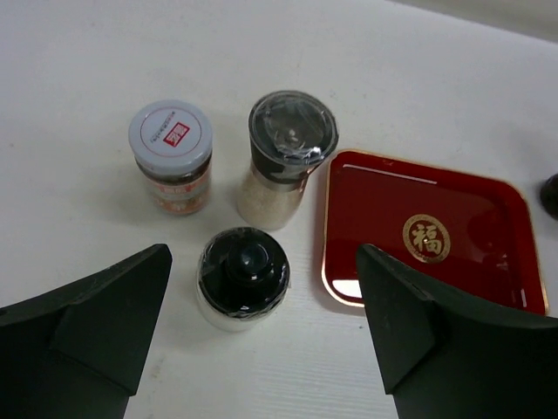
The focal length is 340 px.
Point x=194, y=146 — depth in mm? Number only. -> 253
how about the grey-lidded shaker jar seen at x=288, y=157, is it farther than 92 millimeters from the camera -> yes
distance from the white-lidded shaker jar seen at x=170, y=157 to the white black-capped bottle seen at x=242, y=278 in mm? Number only. -> 114
